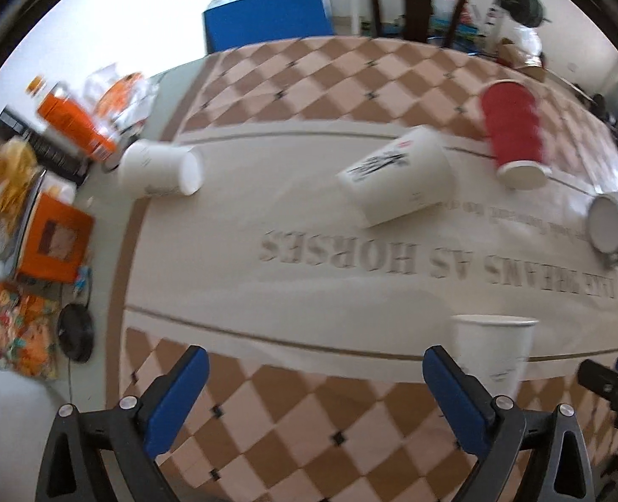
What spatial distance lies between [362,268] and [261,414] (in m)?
0.167

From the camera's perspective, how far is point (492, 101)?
20.2 centimetres

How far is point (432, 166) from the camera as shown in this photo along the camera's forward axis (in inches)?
7.12

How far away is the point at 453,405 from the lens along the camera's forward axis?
73mm

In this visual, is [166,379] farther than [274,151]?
No

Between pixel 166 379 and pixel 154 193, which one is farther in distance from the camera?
pixel 154 193

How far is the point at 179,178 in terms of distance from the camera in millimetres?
242

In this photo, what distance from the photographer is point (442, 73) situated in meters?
0.293

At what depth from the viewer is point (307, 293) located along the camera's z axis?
9.17 inches

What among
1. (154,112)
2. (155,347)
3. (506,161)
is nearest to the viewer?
(506,161)

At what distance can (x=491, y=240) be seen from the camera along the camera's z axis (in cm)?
21.9

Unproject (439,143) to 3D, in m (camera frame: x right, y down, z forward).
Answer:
(0.104, -0.088, 0.178)

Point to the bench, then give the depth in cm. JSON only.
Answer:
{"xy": [312, 281], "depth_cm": 23.5}

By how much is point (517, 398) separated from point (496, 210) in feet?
0.663

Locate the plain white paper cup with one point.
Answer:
[496, 348]

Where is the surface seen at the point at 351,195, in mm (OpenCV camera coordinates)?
(33, -44, 198)

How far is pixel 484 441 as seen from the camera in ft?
0.160

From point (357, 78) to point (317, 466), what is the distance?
46.7 centimetres

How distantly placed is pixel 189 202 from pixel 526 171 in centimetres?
37.4
